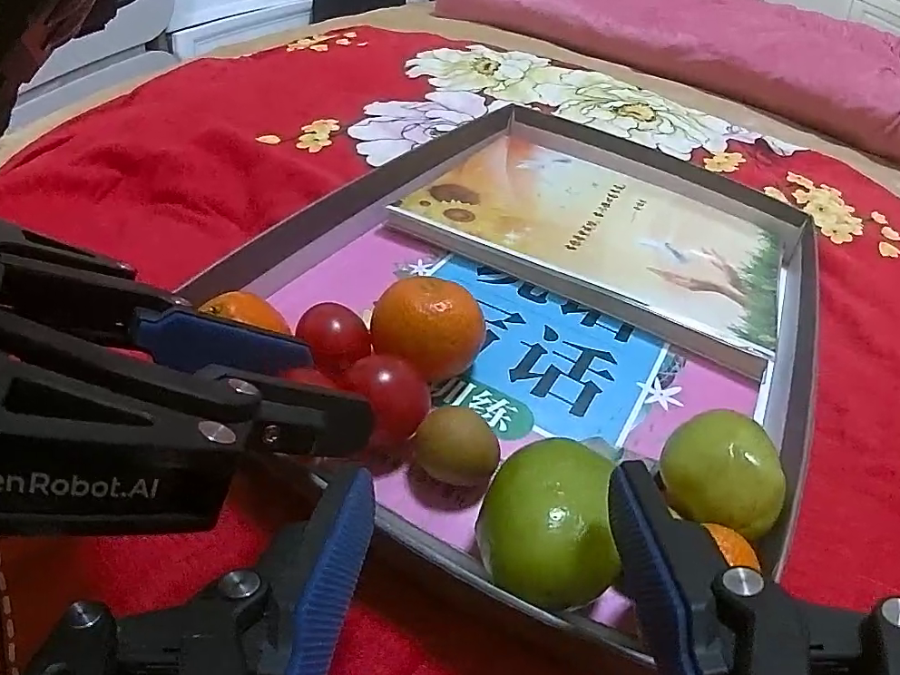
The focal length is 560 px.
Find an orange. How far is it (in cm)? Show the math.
Position in the image: (428, 323)
Opposite edges: (380, 298), (478, 352)
Apparent size = √((478 - 380)² + (352 - 298)²) = 112 px
Real size ≈ 4.0 cm
Depth = focal length × real size / apparent size = 560 × 4.0 / 112 = 20.0 cm
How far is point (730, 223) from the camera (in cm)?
32.4
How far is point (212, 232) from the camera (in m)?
0.284
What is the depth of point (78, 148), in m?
0.321
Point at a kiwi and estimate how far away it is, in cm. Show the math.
Position in the image: (458, 450)
Opposite edges: (441, 482), (475, 413)
Apparent size = √((475 - 441)² + (482 - 413)²) = 77 px
Real size ≈ 2.4 cm
Depth = focal length × real size / apparent size = 560 × 2.4 / 77 = 17.5 cm
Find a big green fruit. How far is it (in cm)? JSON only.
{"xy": [720, 466], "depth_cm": 15.0}
